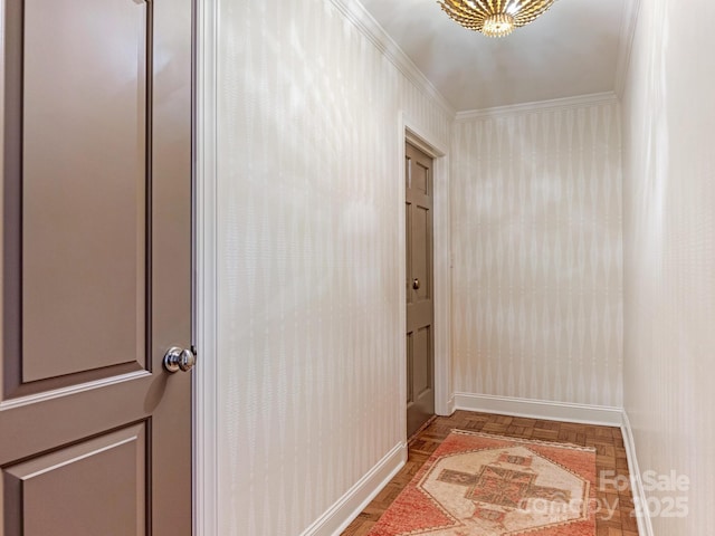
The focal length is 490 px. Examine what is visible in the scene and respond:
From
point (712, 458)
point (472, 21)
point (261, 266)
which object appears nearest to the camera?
point (712, 458)

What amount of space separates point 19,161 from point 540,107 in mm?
3843

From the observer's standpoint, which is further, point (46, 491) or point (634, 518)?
point (634, 518)

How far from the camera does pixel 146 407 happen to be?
1328 millimetres

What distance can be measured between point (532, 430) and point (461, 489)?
1.24 metres

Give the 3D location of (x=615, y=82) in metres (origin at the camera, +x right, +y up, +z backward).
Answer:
(1.83, 1.32, -3.52)

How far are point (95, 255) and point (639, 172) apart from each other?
2475 mm

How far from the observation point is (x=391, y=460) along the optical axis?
2.91 metres

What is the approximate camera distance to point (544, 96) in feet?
12.6

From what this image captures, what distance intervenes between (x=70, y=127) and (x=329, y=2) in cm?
153

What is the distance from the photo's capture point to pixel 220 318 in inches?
61.8

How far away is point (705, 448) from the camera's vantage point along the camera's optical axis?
1070 mm

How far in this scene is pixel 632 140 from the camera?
2.81m

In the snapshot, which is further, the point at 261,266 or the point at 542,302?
the point at 542,302

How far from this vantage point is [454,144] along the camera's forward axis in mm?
4309

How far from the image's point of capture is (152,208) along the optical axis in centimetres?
134

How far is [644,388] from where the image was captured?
7.55 feet

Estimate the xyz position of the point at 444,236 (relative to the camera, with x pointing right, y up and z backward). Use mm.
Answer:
(712, 262, -4066)

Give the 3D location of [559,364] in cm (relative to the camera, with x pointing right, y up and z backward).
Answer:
(163, -78, -398)

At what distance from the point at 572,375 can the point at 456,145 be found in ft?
7.01

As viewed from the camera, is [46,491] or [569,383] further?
[569,383]

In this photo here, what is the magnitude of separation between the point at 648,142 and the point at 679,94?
807 mm

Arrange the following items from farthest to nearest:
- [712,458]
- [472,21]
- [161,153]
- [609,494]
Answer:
[609,494]
[472,21]
[161,153]
[712,458]
